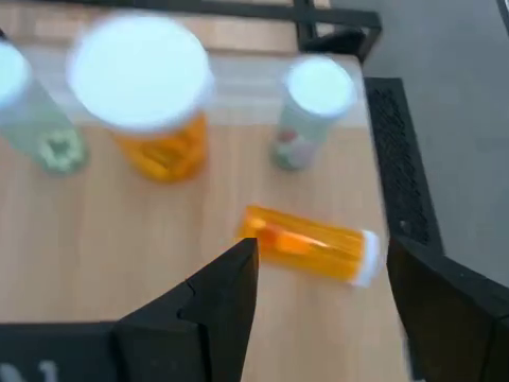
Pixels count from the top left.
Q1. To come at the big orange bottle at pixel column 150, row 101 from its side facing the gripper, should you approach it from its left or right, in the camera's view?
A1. right

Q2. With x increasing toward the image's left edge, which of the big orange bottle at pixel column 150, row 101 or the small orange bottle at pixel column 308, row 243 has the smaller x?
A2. the small orange bottle

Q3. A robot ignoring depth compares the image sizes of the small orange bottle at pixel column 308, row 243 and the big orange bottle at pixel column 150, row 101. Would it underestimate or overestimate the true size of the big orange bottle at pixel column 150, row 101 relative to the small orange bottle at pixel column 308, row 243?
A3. overestimate

